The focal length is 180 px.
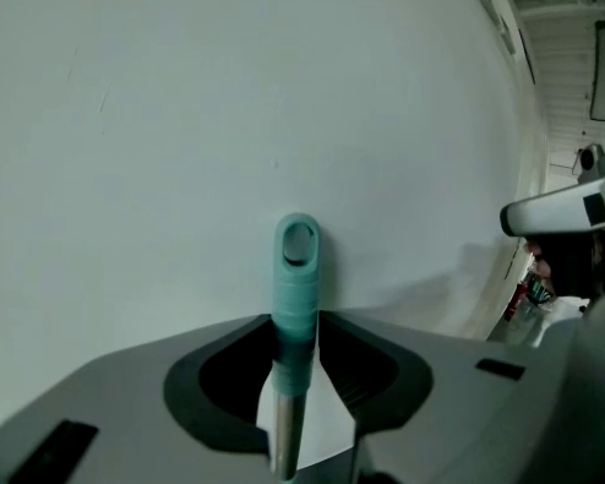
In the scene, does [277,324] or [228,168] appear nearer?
[228,168]

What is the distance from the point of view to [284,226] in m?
0.090

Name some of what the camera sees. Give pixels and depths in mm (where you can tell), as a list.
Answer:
- metal shaft (284, 423)
- white wall (213, 93): 55 mm

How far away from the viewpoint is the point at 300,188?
0.082 meters

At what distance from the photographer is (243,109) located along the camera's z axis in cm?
6.1

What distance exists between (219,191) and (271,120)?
3.7 centimetres

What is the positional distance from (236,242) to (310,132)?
0.060m

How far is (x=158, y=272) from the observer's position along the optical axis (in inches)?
2.72

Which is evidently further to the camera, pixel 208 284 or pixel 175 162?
pixel 208 284

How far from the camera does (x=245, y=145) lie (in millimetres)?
67

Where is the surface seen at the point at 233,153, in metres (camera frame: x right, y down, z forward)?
(-0.028, -0.035, 0.066)

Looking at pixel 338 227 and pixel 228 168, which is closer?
pixel 228 168

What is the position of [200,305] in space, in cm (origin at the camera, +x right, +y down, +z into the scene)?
(-4.9, 3.2, 8.1)

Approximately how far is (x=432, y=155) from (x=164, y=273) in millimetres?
176

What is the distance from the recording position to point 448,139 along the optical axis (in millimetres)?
111

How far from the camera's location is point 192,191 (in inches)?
2.56

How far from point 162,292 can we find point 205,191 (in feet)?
0.167

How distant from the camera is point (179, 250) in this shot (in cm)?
7.0
